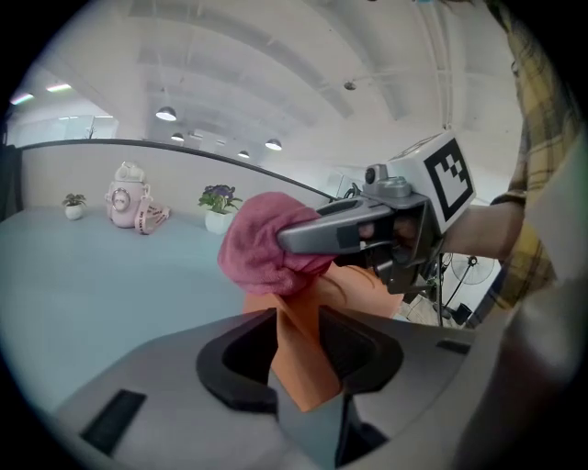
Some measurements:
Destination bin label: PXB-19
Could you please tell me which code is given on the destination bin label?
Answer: The code is PXB-19.
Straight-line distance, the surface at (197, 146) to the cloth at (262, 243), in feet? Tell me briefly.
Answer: Just about 20.8 feet.
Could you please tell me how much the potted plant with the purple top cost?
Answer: I'm sorry, but the photo doesn't show its price, so I can't tell.
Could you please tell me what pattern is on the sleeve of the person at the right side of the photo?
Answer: The sleeve has a plaid pattern with yellow and dark tones.
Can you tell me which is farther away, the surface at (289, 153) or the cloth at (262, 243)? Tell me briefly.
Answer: The surface at (289, 153) is farther.
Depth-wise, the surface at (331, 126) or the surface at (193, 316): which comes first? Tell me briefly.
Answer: Going with the surface at (193, 316).
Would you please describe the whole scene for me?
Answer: A hand-held gripper with a black-and-white marker is holding a bunched-up pink fabric near a table, with an orange item below it. Two potted plants and a pink item with a strap sit further back on the table. The room has a white ceiling with hanging lamps, and a person in a plaid sleeve is at the right.
